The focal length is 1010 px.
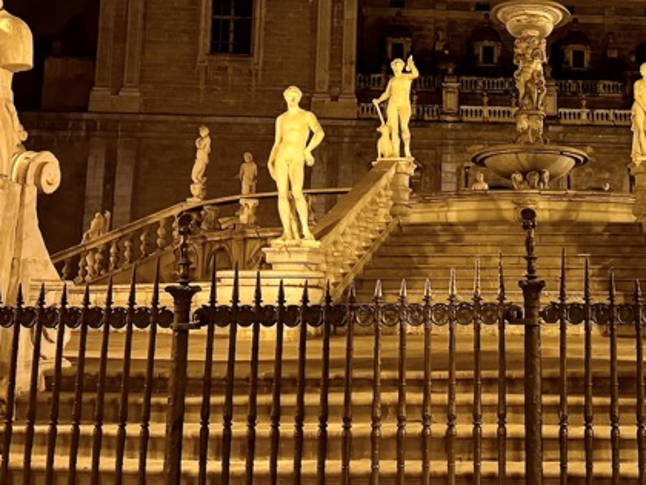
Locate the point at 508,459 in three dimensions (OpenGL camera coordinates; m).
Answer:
(1.16, -1.34, -6.39)

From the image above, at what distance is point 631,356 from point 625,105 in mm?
34851

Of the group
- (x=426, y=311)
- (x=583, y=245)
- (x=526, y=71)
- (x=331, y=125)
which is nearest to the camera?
(x=426, y=311)

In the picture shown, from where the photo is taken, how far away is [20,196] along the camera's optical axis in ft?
28.4

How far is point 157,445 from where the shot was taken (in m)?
7.29

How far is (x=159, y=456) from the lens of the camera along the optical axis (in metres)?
7.07

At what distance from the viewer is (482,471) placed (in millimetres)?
6266

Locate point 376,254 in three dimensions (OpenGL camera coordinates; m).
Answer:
(0.85, -0.18, -16.07)

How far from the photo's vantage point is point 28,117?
3765 cm

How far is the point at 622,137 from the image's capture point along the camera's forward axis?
38.5 m

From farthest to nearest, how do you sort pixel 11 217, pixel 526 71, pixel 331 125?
pixel 331 125 → pixel 526 71 → pixel 11 217

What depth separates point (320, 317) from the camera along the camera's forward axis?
5.90m

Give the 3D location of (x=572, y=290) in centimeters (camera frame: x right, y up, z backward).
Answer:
(322, -63, -1289)

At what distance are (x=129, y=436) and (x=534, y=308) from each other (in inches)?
126

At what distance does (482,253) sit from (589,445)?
10339mm

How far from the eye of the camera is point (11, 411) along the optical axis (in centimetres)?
618

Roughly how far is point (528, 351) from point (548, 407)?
1.87 m

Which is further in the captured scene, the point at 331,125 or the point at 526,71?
the point at 331,125

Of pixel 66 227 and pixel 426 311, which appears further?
pixel 66 227

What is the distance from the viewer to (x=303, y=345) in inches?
226

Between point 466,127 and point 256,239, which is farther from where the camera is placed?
point 466,127

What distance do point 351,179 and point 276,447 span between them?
3229cm

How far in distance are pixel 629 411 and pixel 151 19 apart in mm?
33728
